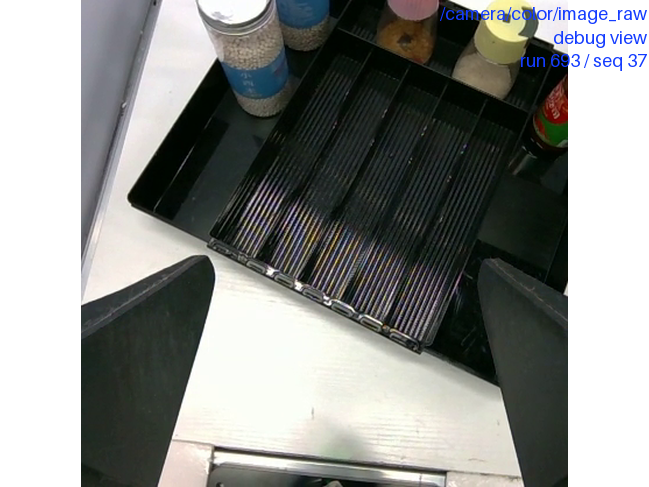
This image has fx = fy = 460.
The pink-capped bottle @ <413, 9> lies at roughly 40.8 cm from the camera.
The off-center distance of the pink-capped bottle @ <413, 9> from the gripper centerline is 4.9 cm right.
